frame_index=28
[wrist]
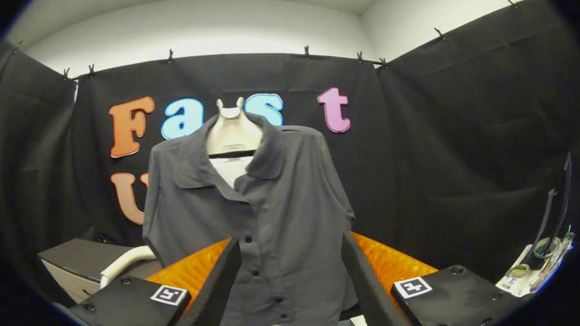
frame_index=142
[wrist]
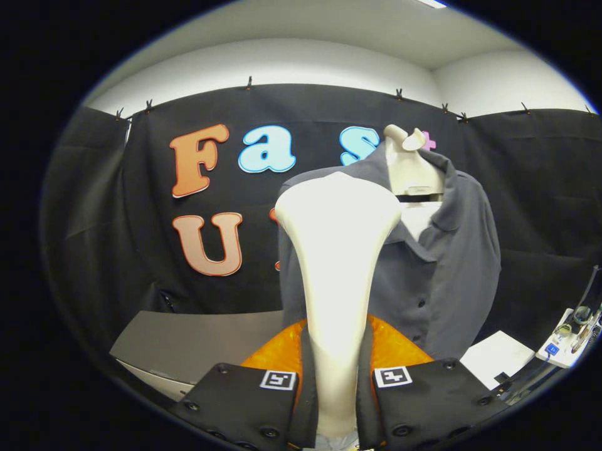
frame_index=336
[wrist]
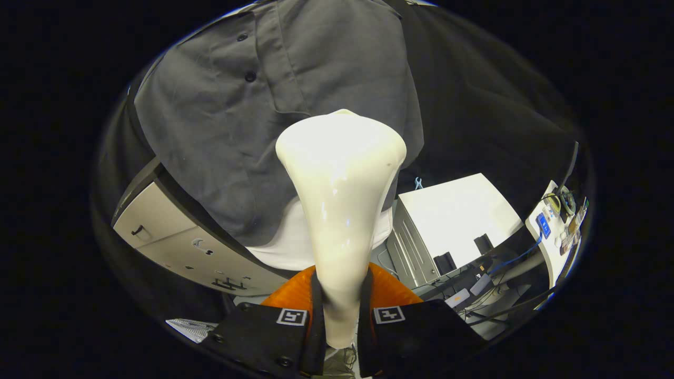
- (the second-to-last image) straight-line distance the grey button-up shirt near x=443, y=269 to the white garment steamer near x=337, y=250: 274 millimetres.
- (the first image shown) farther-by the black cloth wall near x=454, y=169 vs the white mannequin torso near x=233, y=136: 434 millimetres.
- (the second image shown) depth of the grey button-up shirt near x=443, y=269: 268 millimetres.
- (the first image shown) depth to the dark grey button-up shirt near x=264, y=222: 425 millimetres.
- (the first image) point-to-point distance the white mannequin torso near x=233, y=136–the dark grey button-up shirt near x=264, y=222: 225 millimetres.
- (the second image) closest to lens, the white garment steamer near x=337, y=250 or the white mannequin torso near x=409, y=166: The white garment steamer.
